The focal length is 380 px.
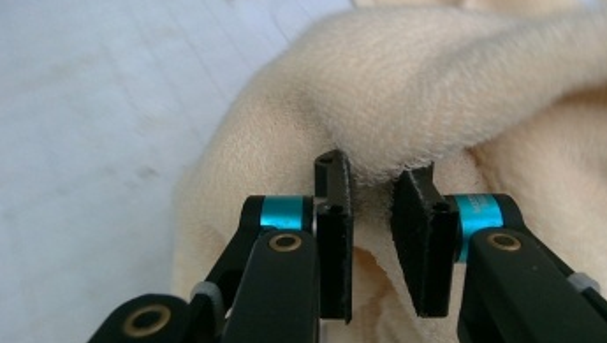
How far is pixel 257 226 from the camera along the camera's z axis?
0.084 metres

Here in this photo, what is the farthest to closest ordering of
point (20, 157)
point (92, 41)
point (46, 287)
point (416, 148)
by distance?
point (92, 41) > point (20, 157) > point (46, 287) > point (416, 148)

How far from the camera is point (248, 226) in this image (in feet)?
0.276

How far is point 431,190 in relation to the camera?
0.285ft

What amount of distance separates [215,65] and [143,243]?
0.117 meters

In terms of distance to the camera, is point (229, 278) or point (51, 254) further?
point (51, 254)

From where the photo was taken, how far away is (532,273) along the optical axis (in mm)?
59

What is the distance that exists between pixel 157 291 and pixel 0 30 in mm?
211

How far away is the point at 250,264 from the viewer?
6.5 cm

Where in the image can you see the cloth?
(449, 69)

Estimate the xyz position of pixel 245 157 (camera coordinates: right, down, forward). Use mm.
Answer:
(-25, -6, 169)

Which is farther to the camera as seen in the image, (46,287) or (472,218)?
(46,287)

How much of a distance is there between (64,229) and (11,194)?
3.6cm

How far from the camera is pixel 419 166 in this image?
108mm

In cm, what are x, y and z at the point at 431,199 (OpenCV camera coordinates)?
(2.8, 0.6, 8.3)

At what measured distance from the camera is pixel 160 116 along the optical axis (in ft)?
0.730

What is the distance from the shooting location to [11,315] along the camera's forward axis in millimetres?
170
